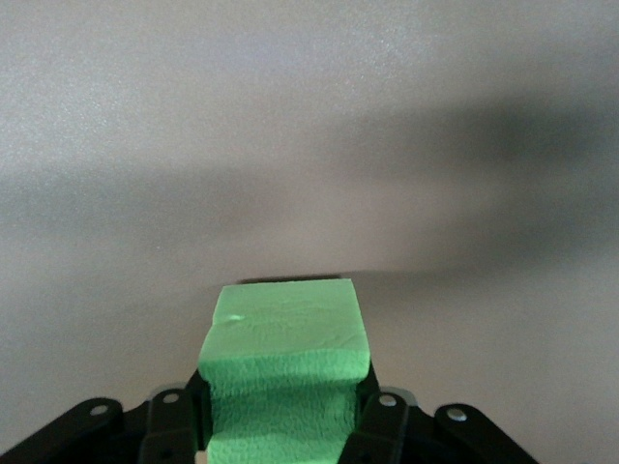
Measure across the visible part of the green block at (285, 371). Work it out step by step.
True size ≈ 5.8 cm
Edges: (199, 371), (367, 371)
Size in pixels = 367 − 199 = 168 px
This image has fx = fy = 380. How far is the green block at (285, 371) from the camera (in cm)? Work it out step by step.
Distance from the camera = focal length × true size ÷ size in pixels = 380 × 5.8 ÷ 168 = 13.1 cm
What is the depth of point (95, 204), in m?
0.169
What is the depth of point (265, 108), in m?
0.163
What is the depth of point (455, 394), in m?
0.214
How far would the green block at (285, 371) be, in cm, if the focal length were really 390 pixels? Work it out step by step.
Distance from the camera = focal length × true size ÷ size in pixels = 390 × 5.8 ÷ 168 = 13.5 cm
